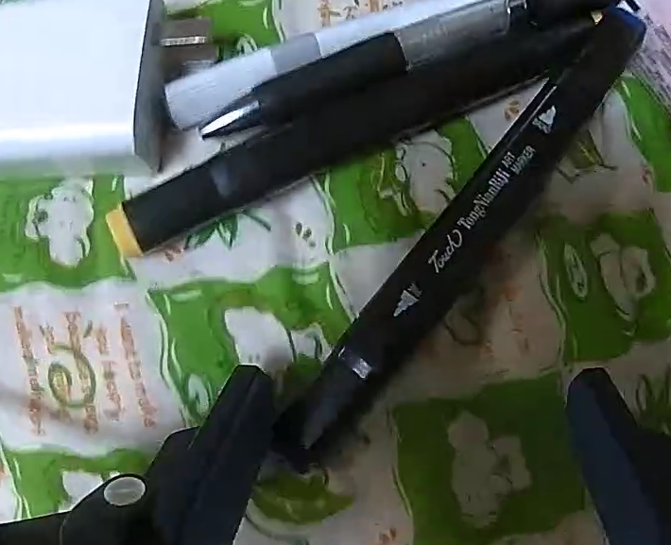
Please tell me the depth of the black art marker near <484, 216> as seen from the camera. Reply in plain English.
Measured from the camera, the black art marker near <484, 216> is 0.123 m away.
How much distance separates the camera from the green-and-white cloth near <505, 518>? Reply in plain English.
The depth of the green-and-white cloth near <505, 518> is 0.122 m.
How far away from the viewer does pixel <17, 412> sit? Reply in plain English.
Measured from the camera, pixel <17, 412> is 0.123 m away.
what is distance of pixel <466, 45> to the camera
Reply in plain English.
From the lens, pixel <466, 45> is about 0.140 m away.
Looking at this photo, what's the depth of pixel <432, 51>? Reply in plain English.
From the lens, pixel <432, 51> is about 0.138 m away.
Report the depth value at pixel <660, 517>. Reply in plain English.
Pixel <660, 517> is at a depth of 0.070 m.
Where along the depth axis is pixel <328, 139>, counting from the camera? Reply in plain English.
From the viewpoint of this photo, pixel <328, 139> is 0.133 m away.
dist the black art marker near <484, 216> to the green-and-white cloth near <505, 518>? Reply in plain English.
Measured in 3D, the distance from the black art marker near <484, 216> to the green-and-white cloth near <505, 518> is 0.070 m.
